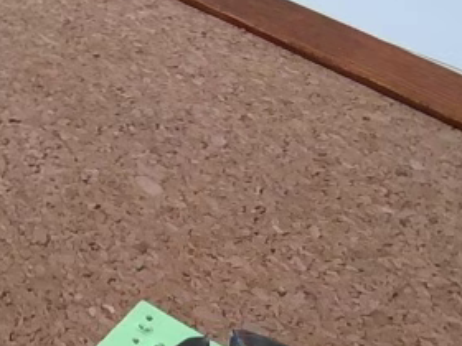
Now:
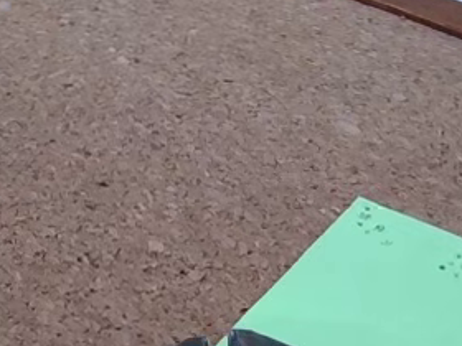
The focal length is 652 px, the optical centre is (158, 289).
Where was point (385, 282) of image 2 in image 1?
out of view
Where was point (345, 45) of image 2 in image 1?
[168, 69]
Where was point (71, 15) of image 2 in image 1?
out of view
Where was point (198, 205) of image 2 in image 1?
out of view
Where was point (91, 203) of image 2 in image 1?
out of view
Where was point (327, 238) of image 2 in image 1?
out of view
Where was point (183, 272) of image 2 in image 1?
out of view
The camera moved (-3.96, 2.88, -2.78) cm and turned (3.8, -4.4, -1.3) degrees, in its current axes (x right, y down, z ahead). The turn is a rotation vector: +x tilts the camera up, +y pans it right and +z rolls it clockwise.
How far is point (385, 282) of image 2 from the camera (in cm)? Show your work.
In image 1: out of view, so can't triangulate
Depth by eye ~ 13.0 cm
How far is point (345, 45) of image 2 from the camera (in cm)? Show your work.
In image 1: (168, 69)
Lens distortion: small
With the camera's turn undone = (168, 69) rotated by (-3.8, 4.4, 1.3) degrees = (222, 116)
Disparity in x = 222 - 345 = -123 px
Pixels from centre = 222 - 158 = 64 px
Depth = (focal length * move right - pixels from centre * move ahead) / disparity = (652 * (-3.96) - 64 * (-2.78)) / (-123) = (-2581.92 - (-177.92)) / (-123) = -2404 / (-123) = 19.5 cm
